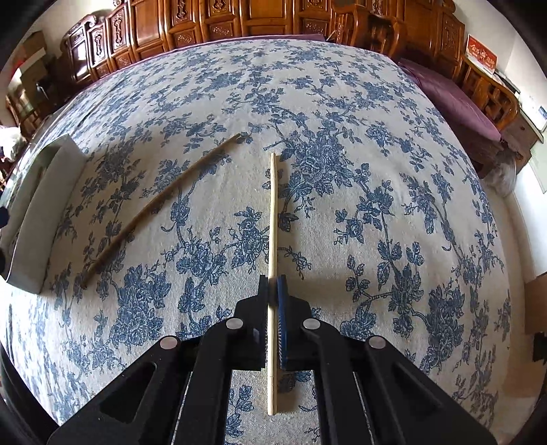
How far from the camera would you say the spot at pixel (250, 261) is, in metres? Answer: Roughly 0.135 m from the viewpoint.
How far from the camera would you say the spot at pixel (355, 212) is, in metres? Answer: Roughly 0.148 m from the viewpoint.
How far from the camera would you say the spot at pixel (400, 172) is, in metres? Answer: Roughly 0.165 m from the viewpoint.
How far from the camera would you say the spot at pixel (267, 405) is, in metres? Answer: Roughly 0.095 m from the viewpoint.
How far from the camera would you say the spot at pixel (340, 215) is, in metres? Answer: Roughly 0.147 m from the viewpoint.
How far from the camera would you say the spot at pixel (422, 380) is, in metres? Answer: Roughly 0.041 m from the viewpoint.
